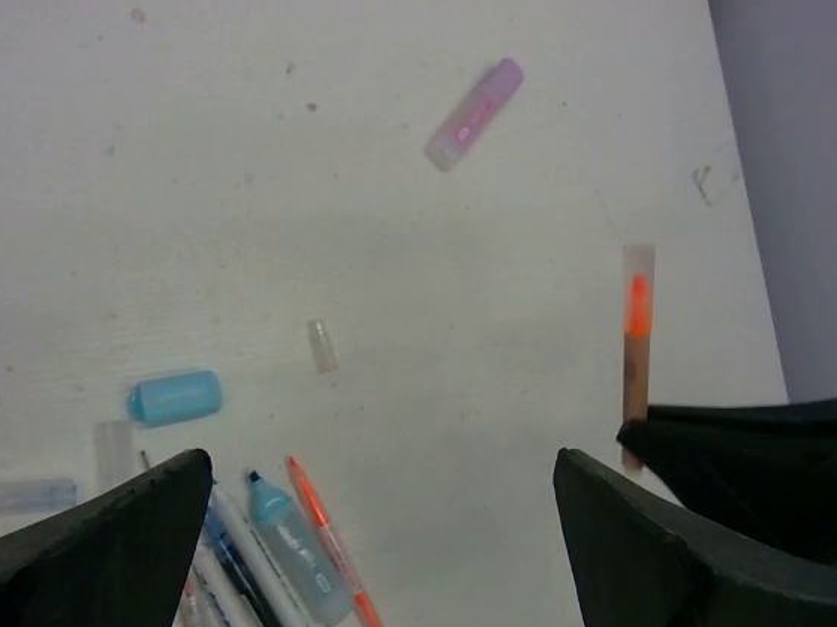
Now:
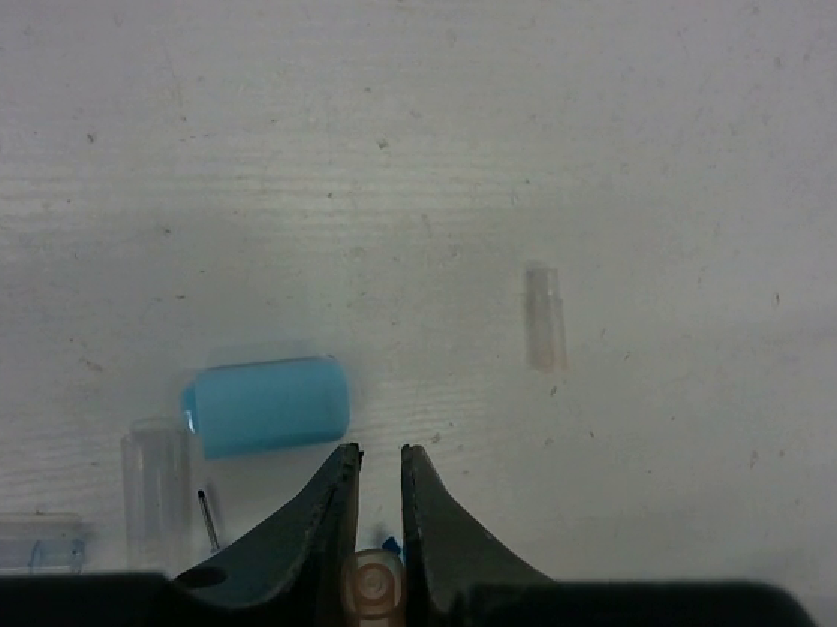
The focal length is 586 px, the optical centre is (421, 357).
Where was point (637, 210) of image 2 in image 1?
[361, 287]
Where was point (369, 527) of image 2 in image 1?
[239, 469]
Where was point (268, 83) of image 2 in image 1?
[161, 241]
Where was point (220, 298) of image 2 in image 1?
[144, 346]
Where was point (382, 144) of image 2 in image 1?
[221, 265]
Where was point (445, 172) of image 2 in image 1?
[256, 276]
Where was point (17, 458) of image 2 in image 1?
[36, 440]
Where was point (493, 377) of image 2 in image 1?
[298, 379]
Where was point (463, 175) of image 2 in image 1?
[265, 277]
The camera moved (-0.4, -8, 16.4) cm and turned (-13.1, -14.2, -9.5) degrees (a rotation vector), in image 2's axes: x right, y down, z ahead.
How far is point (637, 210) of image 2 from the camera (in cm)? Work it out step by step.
Same point in image 1: (361, 287)
Lens distortion: small
Without the rotation = (361, 287) rotated by (13.1, 14.2, 9.5) degrees = (533, 146)
Disparity in x = 533 - 637 = -104 px
Pixels from centre = 533 - 421 = 112 px
Depth = (focal length · move right - pixels from centre · move ahead) / disparity = (586 · (-0.4) - 112 · 16.4) / (-104) = (-234.4 - 1836.8) / (-104) = -2071.2 / (-104) = 19.9 cm
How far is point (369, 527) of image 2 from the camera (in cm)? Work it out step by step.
Same point in image 1: (239, 469)
Lens distortion: small
Without the rotation = (239, 469) rotated by (13.1, 14.2, 9.5) degrees = (387, 314)
Disparity in y = 314 - 527 = -213 px
Pixels from centre = 314 - 357 = -43 px
Depth = (focal length · move down - pixels from centre · move ahead) / disparity = (586 · (-8) - (-43) · 16.4) / (-213) = (-4688 - (-705.2)) / (-213) = -3982.8 / (-213) = 18.7 cm
